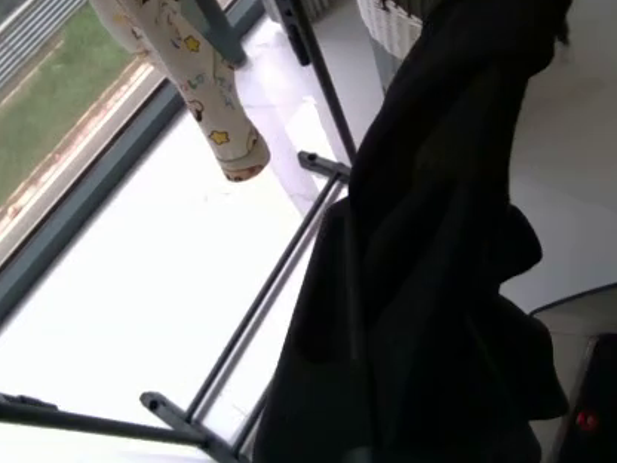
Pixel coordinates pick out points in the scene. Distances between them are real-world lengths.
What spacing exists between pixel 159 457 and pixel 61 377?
0.375 m

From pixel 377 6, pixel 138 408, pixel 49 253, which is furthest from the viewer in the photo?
pixel 49 253

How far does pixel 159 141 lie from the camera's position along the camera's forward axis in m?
1.562

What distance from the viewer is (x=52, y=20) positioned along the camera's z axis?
1.220 metres

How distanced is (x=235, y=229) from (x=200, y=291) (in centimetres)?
18.9

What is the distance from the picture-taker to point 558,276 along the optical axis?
1002 millimetres

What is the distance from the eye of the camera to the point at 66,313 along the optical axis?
1.350 metres

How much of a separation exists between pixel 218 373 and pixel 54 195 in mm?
740

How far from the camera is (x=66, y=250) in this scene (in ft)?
4.736

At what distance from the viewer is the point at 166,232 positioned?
4.539 feet

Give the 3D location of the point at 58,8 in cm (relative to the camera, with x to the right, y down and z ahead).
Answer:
(-63.4, -56.4, 122.2)

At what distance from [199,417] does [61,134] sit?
0.865m

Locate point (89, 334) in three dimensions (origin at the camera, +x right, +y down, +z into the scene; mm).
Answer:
(-582, 275, 1293)

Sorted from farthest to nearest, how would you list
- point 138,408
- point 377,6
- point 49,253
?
point 49,253, point 138,408, point 377,6

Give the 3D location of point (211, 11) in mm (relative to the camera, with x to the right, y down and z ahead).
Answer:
(-293, -657, 1441)

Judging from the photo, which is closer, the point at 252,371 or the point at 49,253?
the point at 252,371

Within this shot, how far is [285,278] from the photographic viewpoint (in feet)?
3.885

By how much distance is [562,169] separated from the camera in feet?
3.641

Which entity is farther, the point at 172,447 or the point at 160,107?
the point at 160,107

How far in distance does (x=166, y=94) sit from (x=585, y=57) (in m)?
1.230

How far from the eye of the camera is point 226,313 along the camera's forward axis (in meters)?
1.198

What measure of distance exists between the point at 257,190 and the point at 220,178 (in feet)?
0.448

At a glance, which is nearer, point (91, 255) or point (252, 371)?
point (252, 371)
